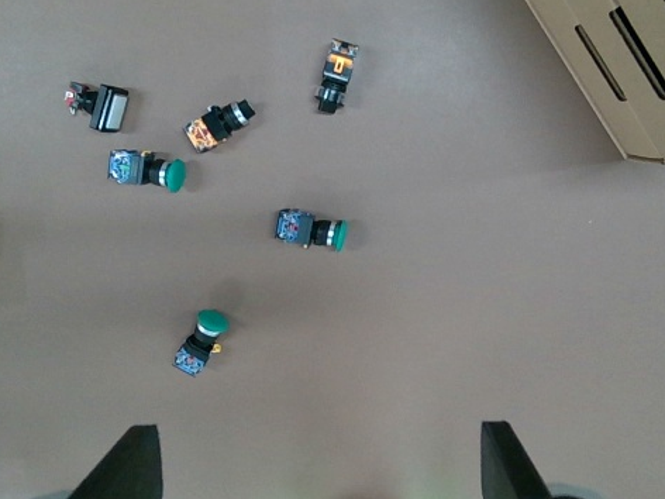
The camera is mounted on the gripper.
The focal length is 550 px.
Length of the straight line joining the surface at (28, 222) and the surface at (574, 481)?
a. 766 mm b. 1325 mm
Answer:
a. 766 mm
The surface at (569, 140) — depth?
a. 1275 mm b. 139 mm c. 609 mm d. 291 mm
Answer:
c. 609 mm
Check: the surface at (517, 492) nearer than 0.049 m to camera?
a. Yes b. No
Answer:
b. No
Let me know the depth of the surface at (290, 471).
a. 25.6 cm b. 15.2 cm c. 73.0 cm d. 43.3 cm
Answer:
c. 73.0 cm
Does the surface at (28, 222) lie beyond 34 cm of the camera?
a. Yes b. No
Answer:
a. Yes
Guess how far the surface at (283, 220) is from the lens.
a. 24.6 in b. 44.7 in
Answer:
a. 24.6 in
